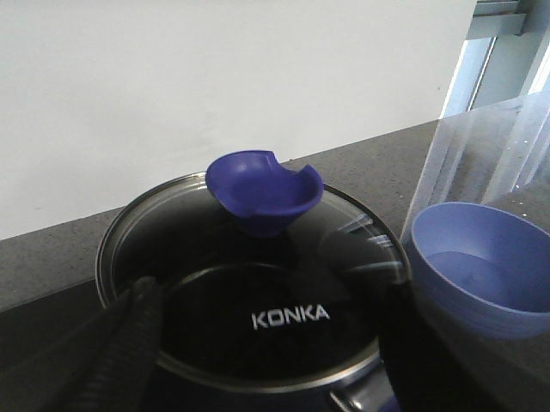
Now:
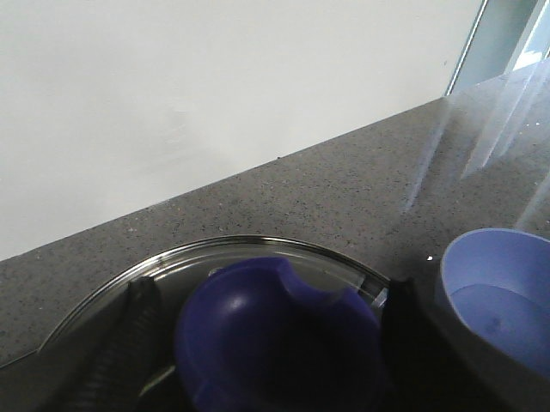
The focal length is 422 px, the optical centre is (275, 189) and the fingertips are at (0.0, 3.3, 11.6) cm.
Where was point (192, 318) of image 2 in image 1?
[214, 169]
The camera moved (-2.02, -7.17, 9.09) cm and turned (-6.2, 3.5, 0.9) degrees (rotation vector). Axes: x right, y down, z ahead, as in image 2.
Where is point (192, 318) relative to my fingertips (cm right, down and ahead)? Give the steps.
Same point in image 1: (214, 169)
Lens distortion: small
Corrected for the turn = (214, 169) rotated by (6.2, -3.5, -0.9) degrees = (186, 124)
Parallax in y = 124 - 318 = -194 px
Pixels from centre = 124 - 189 = -65 px
Depth = (focal length * move down - pixels from centre * move ahead) / parallax = (422 * (-7.17) - (-65) * 9.09) / (-194) = (-3025.74 - (-590.85)) / (-194) = -2434.89 / (-194) = 12.6 cm
Right of the camera = (x - centre x) * depth / focal length = (192 - 275) * 12.6 / 422 = -2.5 cm
Down from the camera = (y - centre y) * depth / focal length = (318 - 189) * 12.6 / 422 = 3.9 cm
From the fingertips = (right, down, depth) - fingertips = (-2.5, 3.9, 12.6) - (0.0, 3.3, 11.6) = (-2.5, 0.6, 1.0) cm
Would the fingertips close on that exact spot? maybe
